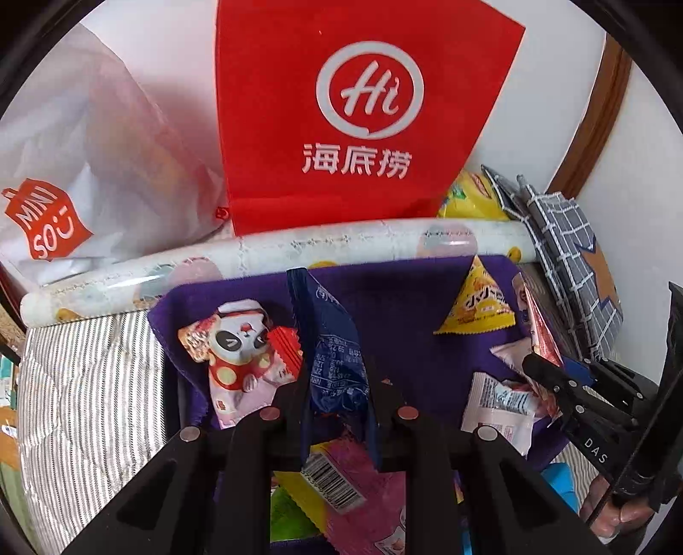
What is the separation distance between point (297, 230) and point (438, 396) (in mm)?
172

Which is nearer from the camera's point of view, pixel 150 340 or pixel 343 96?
pixel 343 96

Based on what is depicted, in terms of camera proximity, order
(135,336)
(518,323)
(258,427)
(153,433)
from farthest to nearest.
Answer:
(518,323)
(135,336)
(153,433)
(258,427)

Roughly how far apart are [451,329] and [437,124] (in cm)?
17.6

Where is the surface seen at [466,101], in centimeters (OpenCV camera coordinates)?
(10.8, -16.3, 15.4)

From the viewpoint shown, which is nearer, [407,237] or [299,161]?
[299,161]

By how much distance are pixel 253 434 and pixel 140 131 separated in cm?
21.5

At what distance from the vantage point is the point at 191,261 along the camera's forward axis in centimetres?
17.2

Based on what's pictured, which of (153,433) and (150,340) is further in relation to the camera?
(150,340)

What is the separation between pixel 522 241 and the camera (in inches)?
10.87

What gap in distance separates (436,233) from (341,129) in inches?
5.05

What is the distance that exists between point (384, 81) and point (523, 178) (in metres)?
0.254

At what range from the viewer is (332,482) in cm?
9.7

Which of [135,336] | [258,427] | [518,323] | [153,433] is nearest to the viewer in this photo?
[258,427]

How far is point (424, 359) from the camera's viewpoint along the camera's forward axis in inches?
7.83

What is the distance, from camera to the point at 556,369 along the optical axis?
130 millimetres

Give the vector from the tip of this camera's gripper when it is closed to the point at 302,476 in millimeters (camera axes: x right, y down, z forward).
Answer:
(-16, 49, -30)

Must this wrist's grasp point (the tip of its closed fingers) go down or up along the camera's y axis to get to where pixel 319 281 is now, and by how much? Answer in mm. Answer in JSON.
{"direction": "up", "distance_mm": 47}

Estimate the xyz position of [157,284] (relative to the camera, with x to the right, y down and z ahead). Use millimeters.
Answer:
(-133, -9, 162)

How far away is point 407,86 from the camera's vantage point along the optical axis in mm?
145

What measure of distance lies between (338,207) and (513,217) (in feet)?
0.887

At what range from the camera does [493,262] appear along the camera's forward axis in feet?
0.794

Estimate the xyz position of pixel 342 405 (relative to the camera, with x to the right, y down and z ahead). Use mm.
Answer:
(2, 39, 90)

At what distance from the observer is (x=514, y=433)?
0.482ft

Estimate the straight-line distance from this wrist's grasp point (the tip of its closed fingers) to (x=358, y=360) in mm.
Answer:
34

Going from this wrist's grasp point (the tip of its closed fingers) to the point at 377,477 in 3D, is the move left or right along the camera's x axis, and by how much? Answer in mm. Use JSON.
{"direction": "right", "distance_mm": 18}

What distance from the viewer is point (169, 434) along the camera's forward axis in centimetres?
11.5
